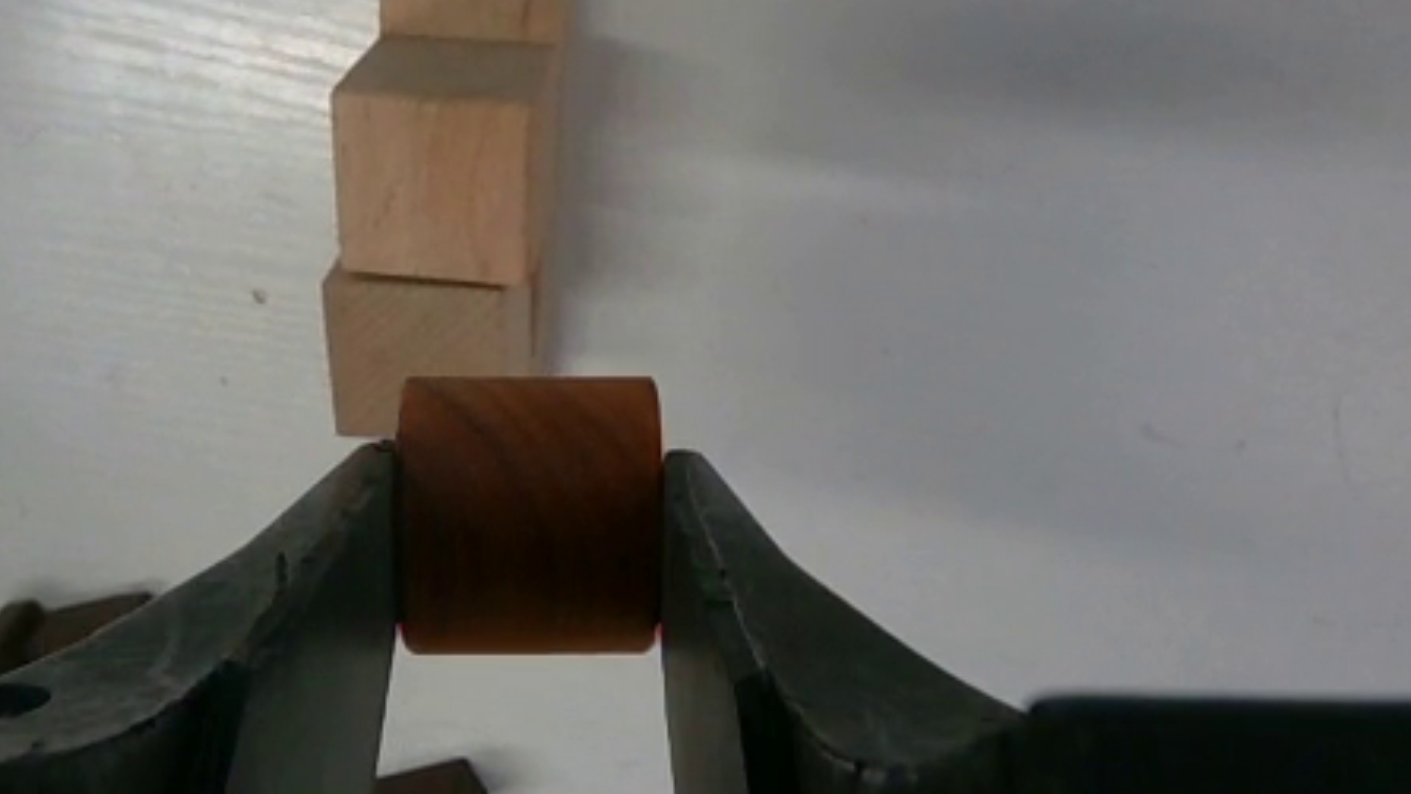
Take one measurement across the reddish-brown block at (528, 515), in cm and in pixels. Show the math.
True size ≈ 3.2 cm
Endpoints: (528, 378), (528, 653)
Size in the image = 653 - 378 = 275 px
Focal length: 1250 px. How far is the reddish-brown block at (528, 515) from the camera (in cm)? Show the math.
Depth = focal length * true size / size in the image = 1250 * 3.2 / 275 = 14.5 cm
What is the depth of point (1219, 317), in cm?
23.1
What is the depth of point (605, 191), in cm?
23.2
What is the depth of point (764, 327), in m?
0.24
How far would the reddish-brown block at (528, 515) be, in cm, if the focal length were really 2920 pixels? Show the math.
Depth = focal length * true size / size in the image = 2920 * 3.2 / 275 = 34.0 cm
